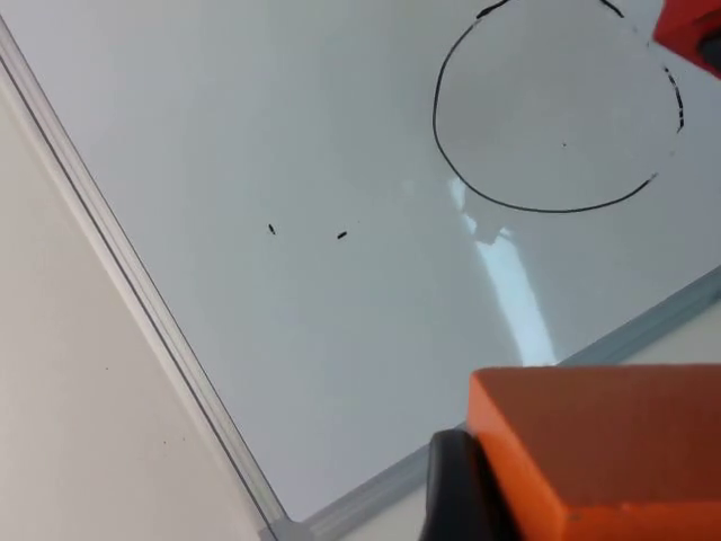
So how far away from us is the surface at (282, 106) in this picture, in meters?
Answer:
0.379 meters
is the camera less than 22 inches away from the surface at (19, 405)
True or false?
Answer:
true
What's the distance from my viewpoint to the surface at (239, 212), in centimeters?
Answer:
37.3 centimeters
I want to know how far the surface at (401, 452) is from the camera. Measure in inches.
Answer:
14.9 inches
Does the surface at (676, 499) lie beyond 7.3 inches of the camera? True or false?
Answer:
false
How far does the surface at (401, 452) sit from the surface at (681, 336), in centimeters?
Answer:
18.0 centimeters
